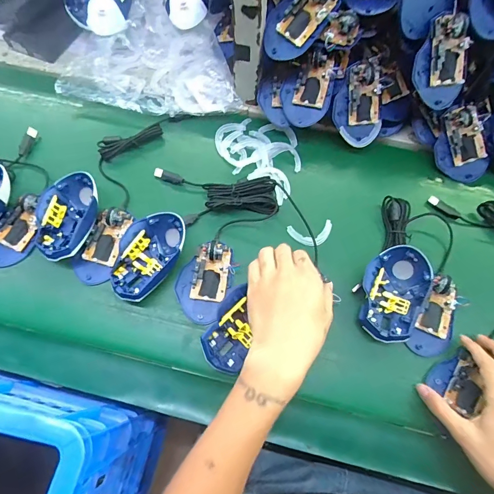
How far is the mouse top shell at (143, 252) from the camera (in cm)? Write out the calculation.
Opposite edges: (176, 213), (119, 298)
Physical size ~ 13.5 cm
Size in pixels = sqrt((176 - 119)**2 + (298 - 213)**2) = 102 px
Focal length ~ 340 px
Distance = focal length * physical size / size in pixels = 340 * 13.5 / 102 = 45.0 cm
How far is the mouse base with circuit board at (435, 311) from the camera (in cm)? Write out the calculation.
Opposite edges: (452, 279), (417, 355)
Physical size ~ 10.7 cm
Size in pixels = sqrt((452 - 417)**2 + (355 - 279)**2) = 84 px
Distance = focal length * physical size / size in pixels = 340 * 10.7 / 84 = 43.3 cm
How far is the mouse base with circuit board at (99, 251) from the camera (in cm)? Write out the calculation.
Opposite edges: (117, 207), (85, 284)
Physical size ~ 11.2 cm
Size in pixels = sqrt((117 - 85)**2 + (284 - 207)**2) = 83 px
Distance = focal length * physical size / size in pixels = 340 * 11.2 / 83 = 45.9 cm
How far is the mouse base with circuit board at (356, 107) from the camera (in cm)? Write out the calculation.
Opposite edges: (359, 61), (358, 148)
Physical size ~ 12.7 cm
Size in pixels = sqrt((359 - 358)**2 + (148 - 61)**2) = 87 px
Distance = focal length * physical size / size in pixels = 340 * 12.7 / 87 = 49.6 cm
